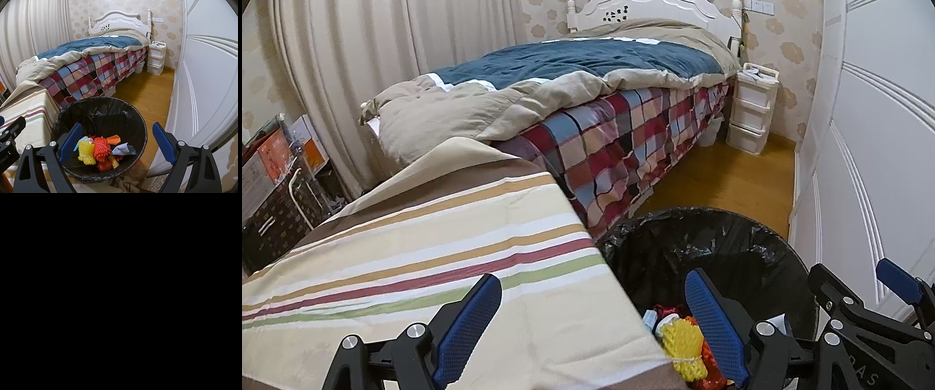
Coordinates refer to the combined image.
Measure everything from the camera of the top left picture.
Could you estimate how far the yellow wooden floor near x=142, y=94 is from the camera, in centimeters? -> 123.9cm
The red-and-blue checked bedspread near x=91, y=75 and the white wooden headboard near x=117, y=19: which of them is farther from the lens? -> The white wooden headboard
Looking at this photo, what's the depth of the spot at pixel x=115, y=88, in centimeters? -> 124.0cm
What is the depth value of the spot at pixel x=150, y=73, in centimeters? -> 169.4cm
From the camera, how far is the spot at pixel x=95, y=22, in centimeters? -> 185.3cm
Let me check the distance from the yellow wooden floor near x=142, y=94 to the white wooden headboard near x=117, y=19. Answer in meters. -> 1.669m
